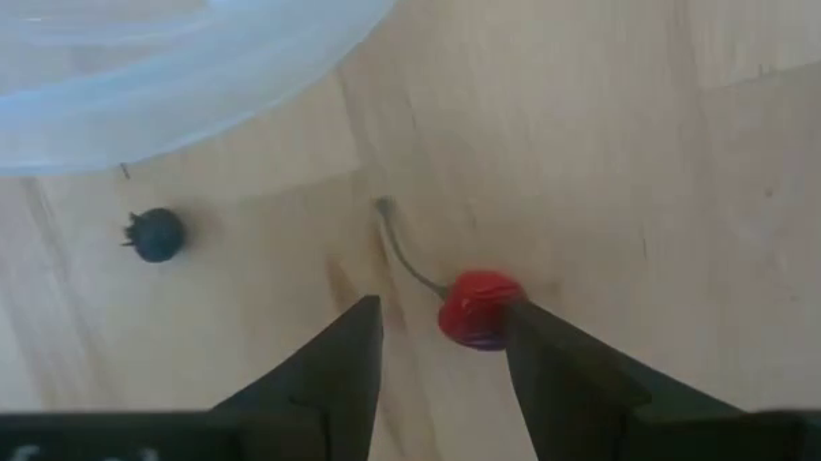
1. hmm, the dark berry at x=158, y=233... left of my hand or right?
left
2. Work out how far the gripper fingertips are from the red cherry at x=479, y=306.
11 mm
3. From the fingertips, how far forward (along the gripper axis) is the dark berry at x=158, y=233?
19 mm
